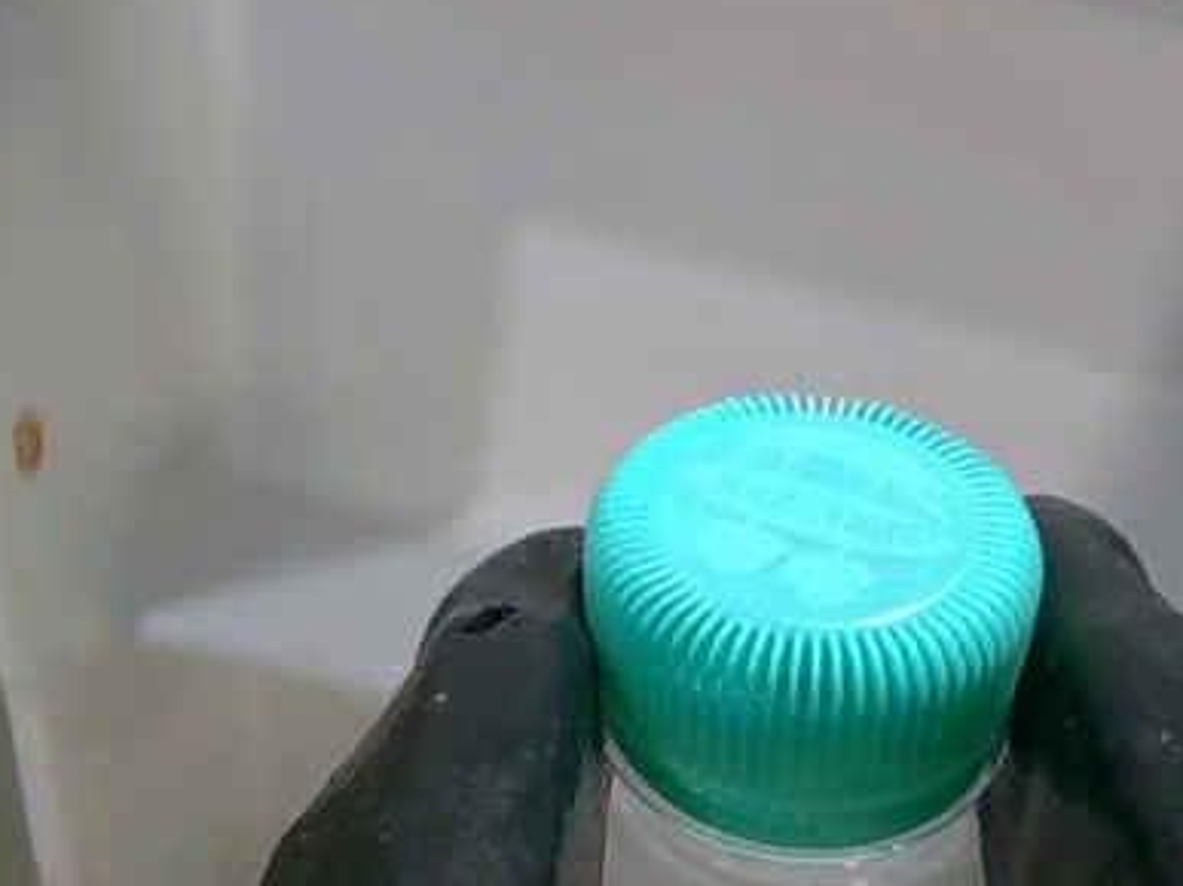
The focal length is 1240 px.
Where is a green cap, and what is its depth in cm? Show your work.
Position in the image: (814, 572)
Edge pixels: (587, 602), (1025, 642)
Size in the image = √((1025 − 587)² + (642 − 602)²) = 440 px
True size ≈ 2.8 cm
Distance from the camera = focal length × true size / size in the image = 1240 × 2.8 / 440 = 7.9 cm
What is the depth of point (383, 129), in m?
0.273
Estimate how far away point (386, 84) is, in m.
0.267
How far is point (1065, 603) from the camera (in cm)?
8.1
